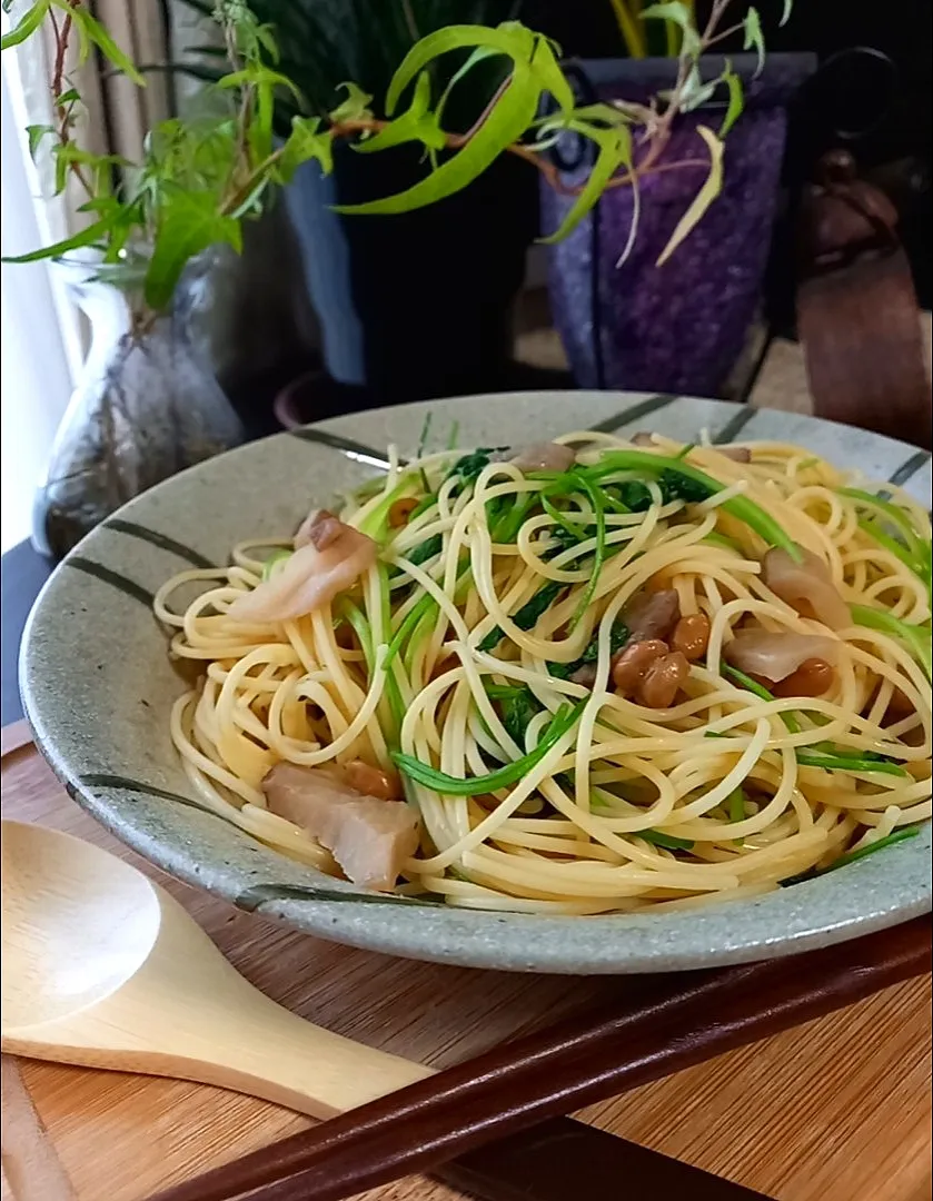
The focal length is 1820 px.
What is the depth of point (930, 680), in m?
0.514
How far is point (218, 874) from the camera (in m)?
0.421
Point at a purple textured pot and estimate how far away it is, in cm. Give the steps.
Pixel: (703, 270)
Endpoints: (616, 386), (746, 57)
Size in pixels = sqrt((746 - 616)^2 + (386 - 57)^2) = 354 px
True size: about 13.0 cm
Distance from the camera = focal length * true size / size in pixels = 1820 * 13.0 / 354 = 66.8 cm
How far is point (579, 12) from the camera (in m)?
0.697
